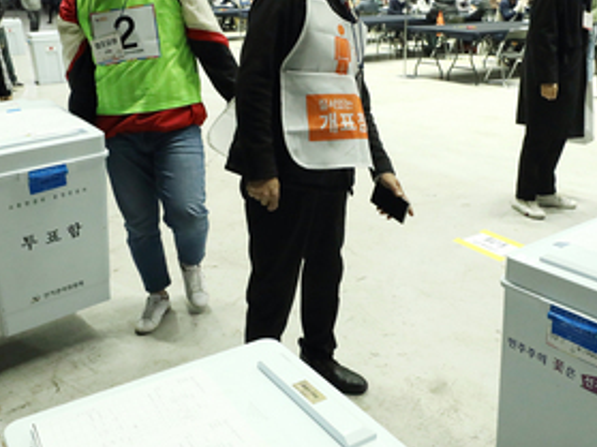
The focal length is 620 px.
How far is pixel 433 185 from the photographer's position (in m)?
3.93

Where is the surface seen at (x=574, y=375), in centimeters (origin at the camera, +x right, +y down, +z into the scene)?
(59, 32, 128)

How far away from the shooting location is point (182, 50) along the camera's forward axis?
217cm

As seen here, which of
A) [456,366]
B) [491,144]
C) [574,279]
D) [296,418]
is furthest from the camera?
[491,144]

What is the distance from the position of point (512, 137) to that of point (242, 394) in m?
4.62

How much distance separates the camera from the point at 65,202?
2.14 meters

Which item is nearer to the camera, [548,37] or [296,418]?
[296,418]

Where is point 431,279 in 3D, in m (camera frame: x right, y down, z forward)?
(0.59, 0.24, 2.70)

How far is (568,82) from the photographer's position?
311cm

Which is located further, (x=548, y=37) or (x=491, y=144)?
(x=491, y=144)

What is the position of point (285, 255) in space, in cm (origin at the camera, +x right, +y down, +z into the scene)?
(-3, 9, 173)

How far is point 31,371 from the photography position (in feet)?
7.38

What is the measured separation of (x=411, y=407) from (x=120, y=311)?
4.21ft

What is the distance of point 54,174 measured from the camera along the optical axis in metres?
2.06

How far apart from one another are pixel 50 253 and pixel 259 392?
4.83ft

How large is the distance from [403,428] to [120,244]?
190 cm

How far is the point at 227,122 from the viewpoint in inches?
73.5

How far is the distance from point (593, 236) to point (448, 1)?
10.9 meters

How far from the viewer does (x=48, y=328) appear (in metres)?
2.52

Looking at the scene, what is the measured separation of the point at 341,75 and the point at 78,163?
98cm

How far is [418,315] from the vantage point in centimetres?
242

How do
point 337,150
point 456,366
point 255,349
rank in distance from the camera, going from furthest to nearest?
1. point 456,366
2. point 337,150
3. point 255,349

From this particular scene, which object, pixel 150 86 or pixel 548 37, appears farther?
pixel 548 37
